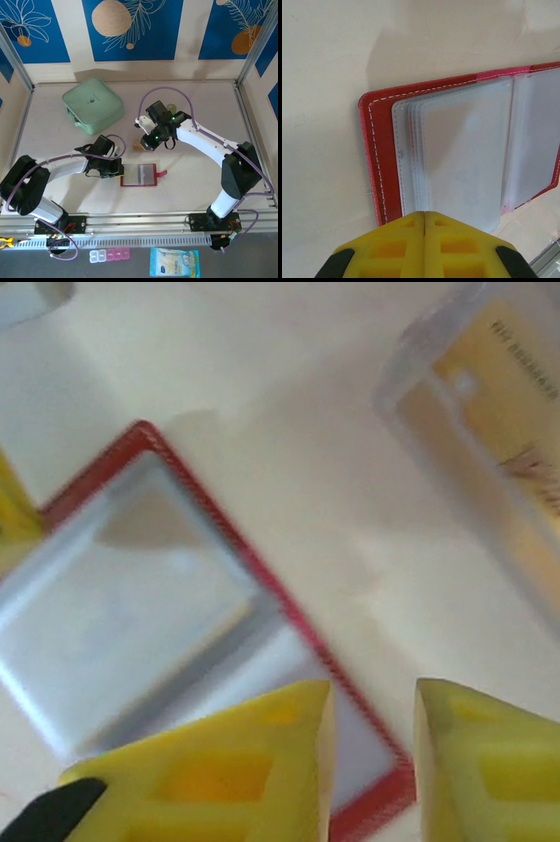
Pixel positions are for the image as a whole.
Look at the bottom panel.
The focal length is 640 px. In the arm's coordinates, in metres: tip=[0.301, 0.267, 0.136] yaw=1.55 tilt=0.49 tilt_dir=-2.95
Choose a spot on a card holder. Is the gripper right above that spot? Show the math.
Card holder: pixel (140, 597)
Spot straight below the gripper: (412, 588)
Gap right in the image ≈ -0.090 m
Gap up in the image ≈ -0.005 m
Image right, in the arm's axes = (cos(yaw), sin(yaw)) = (cos(1.55), sin(1.55)) = (0.021, 1.000)
Image up, in the arm's axes = (-sin(yaw), cos(yaw)) = (-1.000, 0.021)
Move = gap right * image right + gap up * image up = -0.090 * (0.021, 1.000) + (-0.005) * (-1.000, 0.021) = (0.003, -0.090) m
Target = tip + move = (0.301, 0.267) + (0.003, -0.090) = (0.304, 0.177) m
Length of the move = sqrt(0.003^2 + (-0.090)^2) = 0.090 m
Lined up (within 0.02 m)? 0.090 >= 0.02, so no
